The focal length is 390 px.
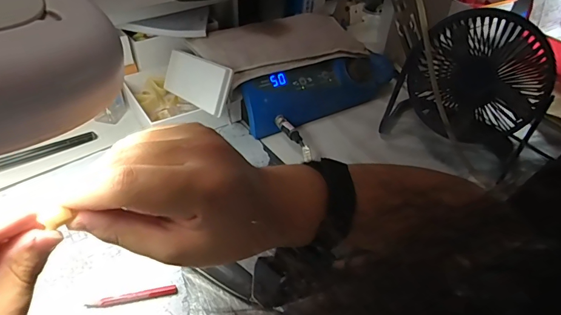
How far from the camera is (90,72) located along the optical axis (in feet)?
0.63

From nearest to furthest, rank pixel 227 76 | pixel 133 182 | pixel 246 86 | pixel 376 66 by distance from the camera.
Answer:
pixel 133 182, pixel 227 76, pixel 246 86, pixel 376 66

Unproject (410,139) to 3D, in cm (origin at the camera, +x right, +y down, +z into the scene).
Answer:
(19.2, -2.7, 55.8)

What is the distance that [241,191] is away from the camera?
222 mm

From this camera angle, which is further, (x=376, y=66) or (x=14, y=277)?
(x=376, y=66)

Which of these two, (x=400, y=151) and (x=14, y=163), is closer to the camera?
(x=14, y=163)

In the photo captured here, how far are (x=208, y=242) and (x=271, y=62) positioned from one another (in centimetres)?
36.1

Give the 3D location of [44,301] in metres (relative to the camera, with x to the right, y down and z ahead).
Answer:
(-0.210, 0.129, 0.356)

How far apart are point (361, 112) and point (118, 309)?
0.42 meters

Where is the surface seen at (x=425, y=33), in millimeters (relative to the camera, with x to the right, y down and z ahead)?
(183, -158, 478)

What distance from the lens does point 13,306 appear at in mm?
187

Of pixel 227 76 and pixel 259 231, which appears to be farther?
pixel 227 76

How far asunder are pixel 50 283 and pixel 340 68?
0.45 m

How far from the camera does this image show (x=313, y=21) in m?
0.63

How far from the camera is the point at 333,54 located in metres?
0.57

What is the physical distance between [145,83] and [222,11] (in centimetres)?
17.7

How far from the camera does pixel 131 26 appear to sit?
1.799ft

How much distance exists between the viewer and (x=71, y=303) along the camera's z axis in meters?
0.35

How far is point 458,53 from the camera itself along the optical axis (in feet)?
1.70

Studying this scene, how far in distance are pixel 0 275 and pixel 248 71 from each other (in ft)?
1.23

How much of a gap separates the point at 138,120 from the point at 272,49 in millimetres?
211

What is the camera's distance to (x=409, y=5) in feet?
1.84

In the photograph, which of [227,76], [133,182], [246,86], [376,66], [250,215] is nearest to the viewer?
[133,182]
